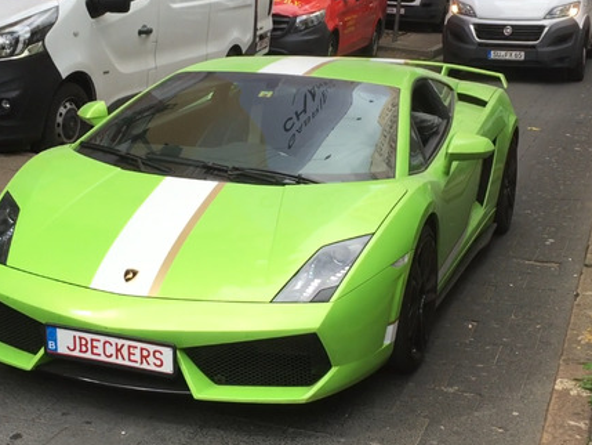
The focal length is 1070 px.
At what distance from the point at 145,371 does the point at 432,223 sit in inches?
64.8

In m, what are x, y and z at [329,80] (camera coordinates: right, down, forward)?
(0.17, -0.74, 5.61)

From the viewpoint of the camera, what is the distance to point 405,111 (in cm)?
543

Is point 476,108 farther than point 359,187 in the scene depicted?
Yes

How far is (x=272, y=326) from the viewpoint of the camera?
4.02 meters

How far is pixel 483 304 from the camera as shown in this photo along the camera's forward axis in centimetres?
592

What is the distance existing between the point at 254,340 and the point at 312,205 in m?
0.83

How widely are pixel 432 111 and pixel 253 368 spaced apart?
2.37 m

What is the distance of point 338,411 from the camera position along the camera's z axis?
446 centimetres

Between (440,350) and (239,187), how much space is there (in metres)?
1.32

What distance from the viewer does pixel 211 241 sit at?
437 cm

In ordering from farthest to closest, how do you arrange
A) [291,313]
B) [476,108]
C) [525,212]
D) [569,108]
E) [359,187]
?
[569,108] > [525,212] > [476,108] > [359,187] > [291,313]

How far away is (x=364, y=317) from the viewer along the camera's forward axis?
4.24m

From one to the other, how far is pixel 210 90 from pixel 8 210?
1.35 metres

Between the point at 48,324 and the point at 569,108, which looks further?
the point at 569,108

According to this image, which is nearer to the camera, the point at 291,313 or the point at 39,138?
the point at 291,313

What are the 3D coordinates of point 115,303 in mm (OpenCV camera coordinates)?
(-694, 310, 4102)

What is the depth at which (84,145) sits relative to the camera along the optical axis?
5388 mm

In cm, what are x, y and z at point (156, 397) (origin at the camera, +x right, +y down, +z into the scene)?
(-58, 73, 446)

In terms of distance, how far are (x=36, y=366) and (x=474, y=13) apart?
1244 cm

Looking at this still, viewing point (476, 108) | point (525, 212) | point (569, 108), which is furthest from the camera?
point (569, 108)

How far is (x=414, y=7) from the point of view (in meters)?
20.9

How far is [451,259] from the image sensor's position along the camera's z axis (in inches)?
219
